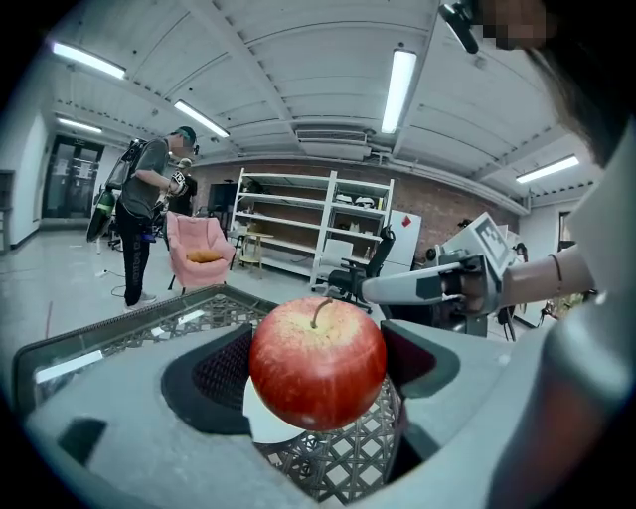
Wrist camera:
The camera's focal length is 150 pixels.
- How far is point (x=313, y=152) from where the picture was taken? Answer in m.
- approx. 2.89m
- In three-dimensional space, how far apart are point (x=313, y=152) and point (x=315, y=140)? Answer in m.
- approx. 0.39m
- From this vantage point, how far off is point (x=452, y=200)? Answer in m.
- approx. 2.55m
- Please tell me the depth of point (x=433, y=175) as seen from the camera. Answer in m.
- approx. 2.40m
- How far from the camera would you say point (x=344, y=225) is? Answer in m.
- approx. 2.78m
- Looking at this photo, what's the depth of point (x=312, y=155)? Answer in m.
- approx. 3.03m
